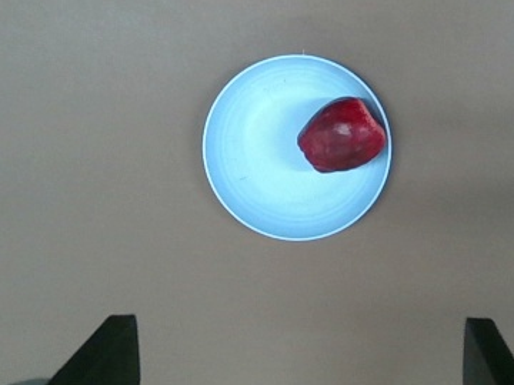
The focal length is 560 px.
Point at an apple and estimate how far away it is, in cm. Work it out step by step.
Pixel: (341, 139)
Edges: (309, 163), (371, 114)
Size in pixels = √((371 − 309)² + (163 − 114)²) = 79 px
Actual size ≈ 7.8 cm
Depth = focal length × actual size / size in pixels = 560 × 7.8 / 79 = 55.3 cm
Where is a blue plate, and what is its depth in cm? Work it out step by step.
Pixel: (263, 178)
Edges: (296, 56), (296, 240)
Size in pixels = 240 − 56 = 184 px
Actual size ≈ 19.6 cm
Depth = focal length × actual size / size in pixels = 560 × 19.6 / 184 = 59.7 cm
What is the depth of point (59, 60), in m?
0.59
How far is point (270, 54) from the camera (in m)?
0.59
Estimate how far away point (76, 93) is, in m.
0.60
